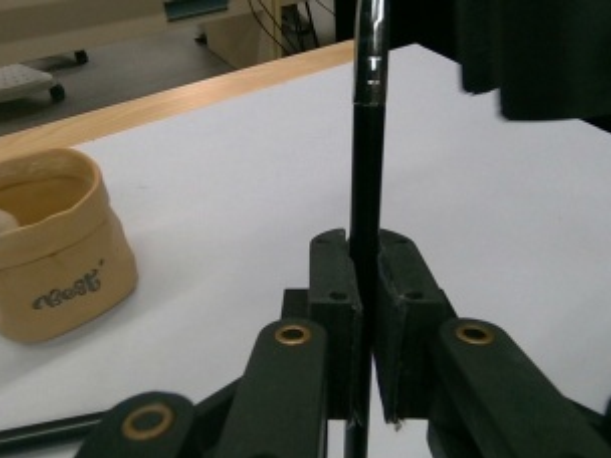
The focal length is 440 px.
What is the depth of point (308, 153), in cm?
37.5
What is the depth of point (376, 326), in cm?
9.5
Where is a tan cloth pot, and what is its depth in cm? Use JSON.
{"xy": [55, 276], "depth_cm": 21.6}
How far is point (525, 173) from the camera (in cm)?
35.6
